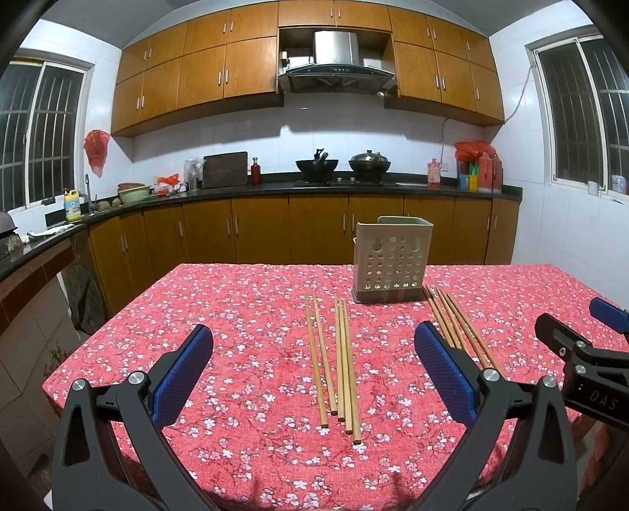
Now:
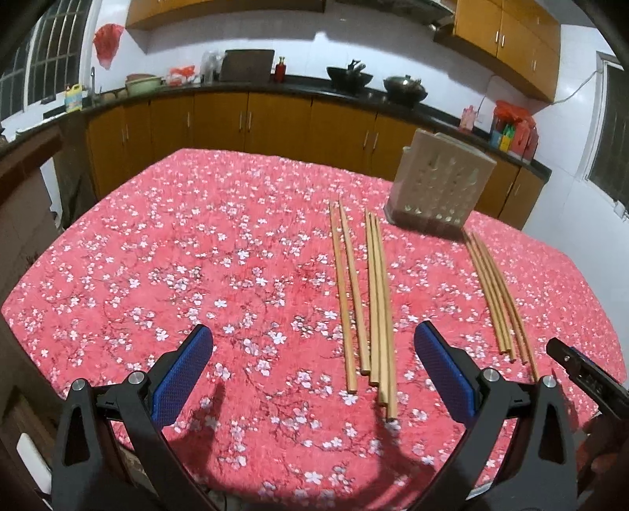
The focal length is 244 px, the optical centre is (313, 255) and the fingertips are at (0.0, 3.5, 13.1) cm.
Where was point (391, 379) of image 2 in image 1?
[354, 416]
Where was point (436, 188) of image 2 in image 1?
[386, 264]
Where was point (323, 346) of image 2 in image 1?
[302, 400]
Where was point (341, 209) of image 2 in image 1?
[314, 301]
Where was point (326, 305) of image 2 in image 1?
[304, 374]
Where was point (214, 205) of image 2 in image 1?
[215, 313]
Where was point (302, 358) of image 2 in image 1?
[288, 409]
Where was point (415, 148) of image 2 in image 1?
[360, 239]
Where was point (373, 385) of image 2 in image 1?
[341, 420]
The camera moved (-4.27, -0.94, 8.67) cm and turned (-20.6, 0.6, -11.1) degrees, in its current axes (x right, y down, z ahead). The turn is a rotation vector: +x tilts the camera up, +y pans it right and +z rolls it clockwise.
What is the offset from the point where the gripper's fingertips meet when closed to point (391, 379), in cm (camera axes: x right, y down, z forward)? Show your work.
Same point in image 1: (354, 416)
Lens distortion: too large to triangulate
Estimated depth ≈ 15.3 cm
Right of the camera ≈ 5.6 cm
Down from the camera ≈ 9.0 cm
Offset = (right, down, depth) − fingertips = (5.6, 9.0, 15.3) − (0.0, 3.5, 13.1) = (5.6, 5.5, 2.2) cm
Between the fingers? no
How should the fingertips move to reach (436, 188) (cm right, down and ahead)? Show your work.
Same point in image 1: (386, 264)
Lens distortion: too large to triangulate
Estimated depth ≈ 29.5 cm
Right of the camera ≈ 16.9 cm
Down from the camera ≈ -9.2 cm
Offset = (right, down, depth) − fingertips = (16.9, -9.2, 29.5) − (0.0, 3.5, 13.1) = (16.9, -12.7, 16.4) cm
Between the fingers? no
